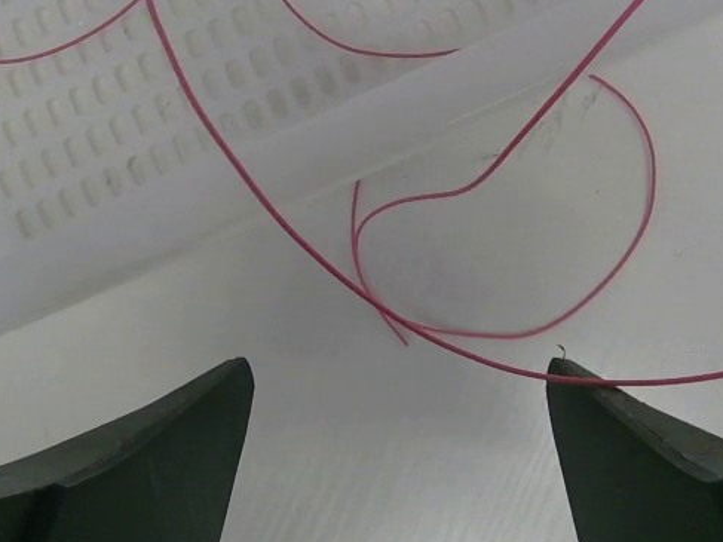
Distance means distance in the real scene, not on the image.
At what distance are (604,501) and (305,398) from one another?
0.420 feet

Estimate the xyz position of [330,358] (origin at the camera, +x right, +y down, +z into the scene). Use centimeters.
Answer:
(-1.1, 3.2, 21.3)

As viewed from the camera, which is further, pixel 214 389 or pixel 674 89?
pixel 674 89

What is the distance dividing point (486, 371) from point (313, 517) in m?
0.084

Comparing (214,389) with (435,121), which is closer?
(214,389)

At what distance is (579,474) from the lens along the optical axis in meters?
0.120

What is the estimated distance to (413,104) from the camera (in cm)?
20.9

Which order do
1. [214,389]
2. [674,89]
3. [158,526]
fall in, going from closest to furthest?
[158,526]
[214,389]
[674,89]

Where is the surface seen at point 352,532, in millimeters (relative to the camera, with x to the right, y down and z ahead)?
(-3, 96, 210)

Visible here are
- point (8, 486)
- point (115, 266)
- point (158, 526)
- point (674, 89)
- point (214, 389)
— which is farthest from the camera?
point (115, 266)

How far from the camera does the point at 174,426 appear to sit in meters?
0.104

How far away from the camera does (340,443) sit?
0.694ft

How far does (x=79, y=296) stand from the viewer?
0.744 ft

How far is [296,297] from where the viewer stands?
0.215 m

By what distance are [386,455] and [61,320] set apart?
133 millimetres

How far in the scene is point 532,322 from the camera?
20.4 cm

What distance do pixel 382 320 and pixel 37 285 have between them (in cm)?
13.2

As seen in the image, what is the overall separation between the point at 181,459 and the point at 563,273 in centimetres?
14.6

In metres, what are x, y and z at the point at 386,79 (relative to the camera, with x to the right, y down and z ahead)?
(0.009, -0.067, 0.208)

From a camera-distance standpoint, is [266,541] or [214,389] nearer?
[214,389]

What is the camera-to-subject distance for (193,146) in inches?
8.58

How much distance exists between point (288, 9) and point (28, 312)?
14.9cm

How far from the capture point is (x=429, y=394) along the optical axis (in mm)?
208
